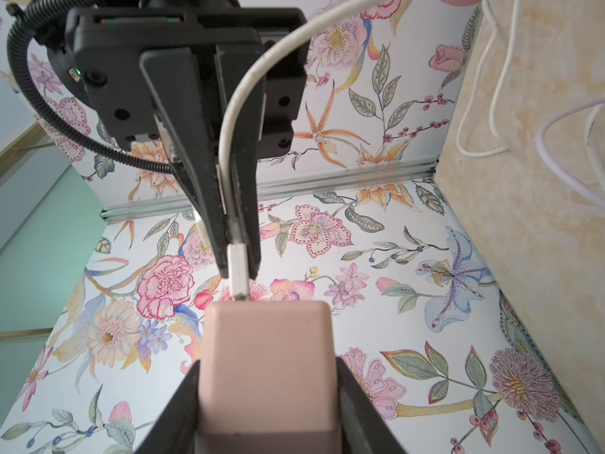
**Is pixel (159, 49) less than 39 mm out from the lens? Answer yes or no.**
no

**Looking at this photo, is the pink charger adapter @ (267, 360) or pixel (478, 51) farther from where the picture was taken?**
pixel (478, 51)

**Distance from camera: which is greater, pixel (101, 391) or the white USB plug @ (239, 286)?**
pixel (101, 391)

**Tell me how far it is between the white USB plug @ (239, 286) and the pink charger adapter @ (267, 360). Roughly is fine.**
22 mm

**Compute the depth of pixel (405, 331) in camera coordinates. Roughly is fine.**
515 mm

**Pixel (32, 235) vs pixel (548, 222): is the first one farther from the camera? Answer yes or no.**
yes

